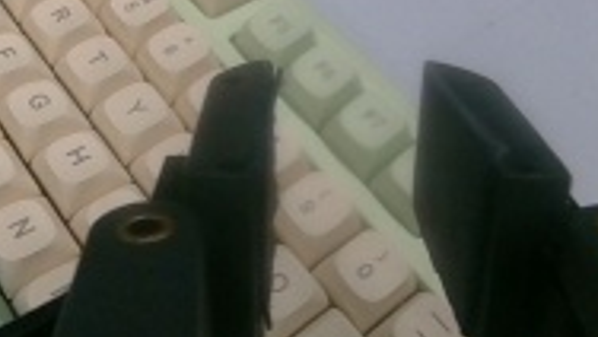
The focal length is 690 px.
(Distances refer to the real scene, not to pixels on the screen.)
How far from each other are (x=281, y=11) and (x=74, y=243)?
0.08 metres

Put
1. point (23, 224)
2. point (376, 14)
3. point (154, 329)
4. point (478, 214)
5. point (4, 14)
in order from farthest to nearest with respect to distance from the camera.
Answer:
point (376, 14) > point (4, 14) > point (23, 224) > point (478, 214) > point (154, 329)

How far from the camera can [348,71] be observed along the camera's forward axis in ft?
0.60

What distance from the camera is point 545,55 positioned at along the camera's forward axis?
26.1 centimetres

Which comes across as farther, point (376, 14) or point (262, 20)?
point (376, 14)

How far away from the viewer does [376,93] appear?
181 mm

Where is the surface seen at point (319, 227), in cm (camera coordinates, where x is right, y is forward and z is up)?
(0.5, 16.0, -1.3)

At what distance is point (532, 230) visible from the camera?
7.7 cm

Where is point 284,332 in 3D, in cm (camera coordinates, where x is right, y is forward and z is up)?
(-0.3, 15.0, -3.4)

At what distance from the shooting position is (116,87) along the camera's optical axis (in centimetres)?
17.6

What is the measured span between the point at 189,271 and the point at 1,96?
12.5cm

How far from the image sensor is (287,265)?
0.16 m

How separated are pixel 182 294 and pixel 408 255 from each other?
4.21 inches

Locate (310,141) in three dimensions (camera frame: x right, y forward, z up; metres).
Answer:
(0.003, 0.176, 0.007)

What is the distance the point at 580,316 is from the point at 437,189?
30mm

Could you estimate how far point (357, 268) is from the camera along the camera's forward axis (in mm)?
156

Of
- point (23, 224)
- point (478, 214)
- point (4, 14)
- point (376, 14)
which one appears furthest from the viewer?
point (376, 14)

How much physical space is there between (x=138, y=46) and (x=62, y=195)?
0.05 m

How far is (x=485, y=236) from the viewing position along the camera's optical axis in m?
0.08

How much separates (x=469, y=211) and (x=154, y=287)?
0.131 feet

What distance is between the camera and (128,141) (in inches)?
6.62

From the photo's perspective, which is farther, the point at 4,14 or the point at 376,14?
the point at 376,14
